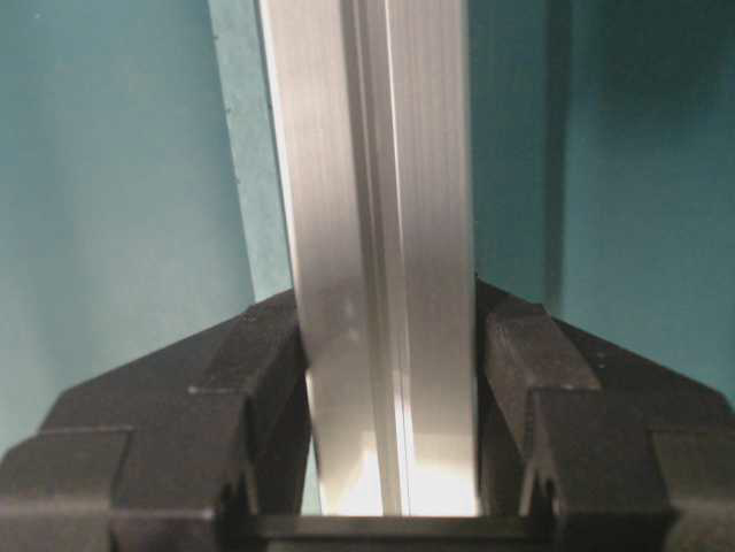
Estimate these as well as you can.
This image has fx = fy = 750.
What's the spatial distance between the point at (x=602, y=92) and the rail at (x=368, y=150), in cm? approx. 11.2 centimetres
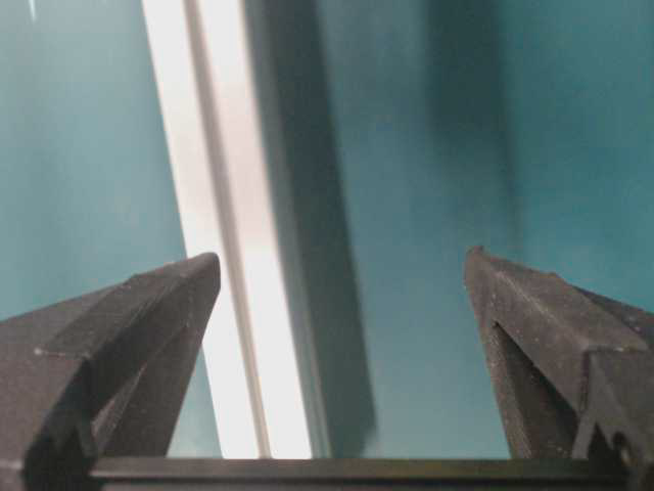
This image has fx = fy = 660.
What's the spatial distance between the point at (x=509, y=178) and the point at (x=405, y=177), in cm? approx. 4.0 centimetres
